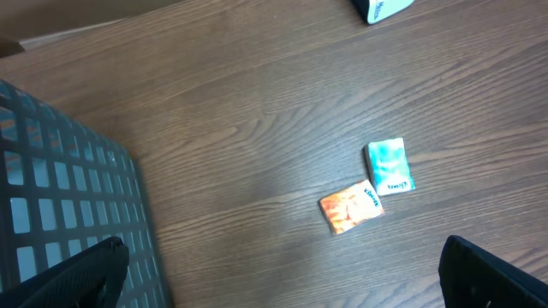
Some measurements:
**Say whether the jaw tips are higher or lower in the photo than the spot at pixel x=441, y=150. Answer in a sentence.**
In the photo, the jaw tips appear lower than the spot at pixel x=441, y=150.

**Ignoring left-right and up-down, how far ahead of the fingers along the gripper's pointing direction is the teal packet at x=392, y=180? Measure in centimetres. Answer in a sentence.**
The axial distance from the jaws to the teal packet at x=392, y=180 is 25.1 centimetres.

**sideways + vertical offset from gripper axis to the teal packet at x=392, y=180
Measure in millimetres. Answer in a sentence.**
The sideways and vertical offset from the gripper's axis to the teal packet at x=392, y=180 is 159 millimetres to the right and 125 millimetres down.

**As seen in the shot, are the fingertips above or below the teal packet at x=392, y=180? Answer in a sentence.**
The fingertips appear below the teal packet at x=392, y=180 in the shot.

